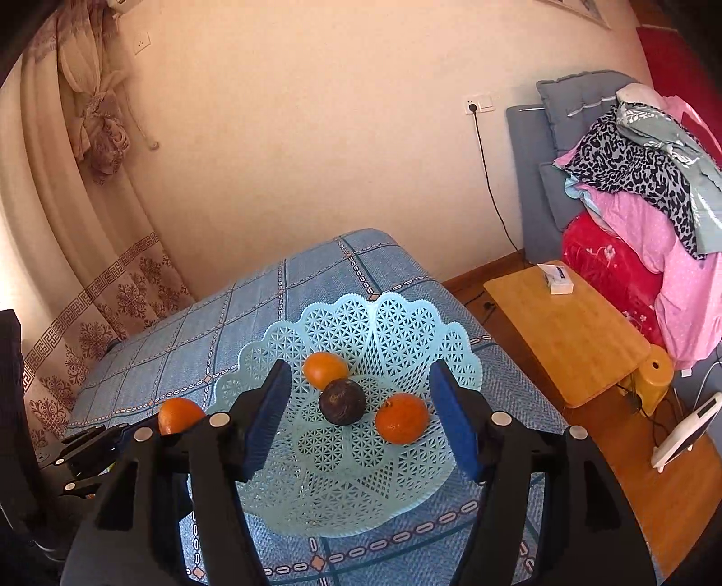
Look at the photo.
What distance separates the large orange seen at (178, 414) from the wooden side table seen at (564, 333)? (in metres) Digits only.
0.901
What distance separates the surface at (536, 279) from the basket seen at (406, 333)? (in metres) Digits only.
0.890
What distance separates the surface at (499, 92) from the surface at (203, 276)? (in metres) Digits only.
1.655
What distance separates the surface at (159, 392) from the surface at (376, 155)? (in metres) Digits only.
1.073
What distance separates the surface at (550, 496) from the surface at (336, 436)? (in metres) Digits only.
0.181
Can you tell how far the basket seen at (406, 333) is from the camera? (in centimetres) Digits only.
24.4
